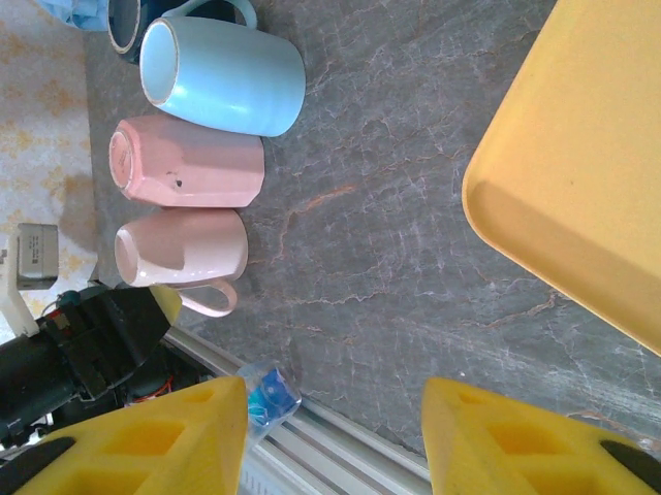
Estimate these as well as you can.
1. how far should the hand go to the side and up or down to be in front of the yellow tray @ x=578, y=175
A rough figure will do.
Move the gripper 12 cm to the right and 1 cm up.
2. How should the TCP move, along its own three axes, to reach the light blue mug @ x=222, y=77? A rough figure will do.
The hand-frame displacement from the fingertips to the light blue mug @ x=222, y=77 is 8 cm to the left, 5 cm up and 23 cm forward.
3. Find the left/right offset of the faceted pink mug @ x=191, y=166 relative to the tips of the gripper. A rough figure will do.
Probably 12 cm to the left.
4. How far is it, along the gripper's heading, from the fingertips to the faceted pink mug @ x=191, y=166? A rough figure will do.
Roughly 25 cm ahead of the tips.
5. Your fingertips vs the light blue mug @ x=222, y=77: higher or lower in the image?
The fingertips are lower in the image.
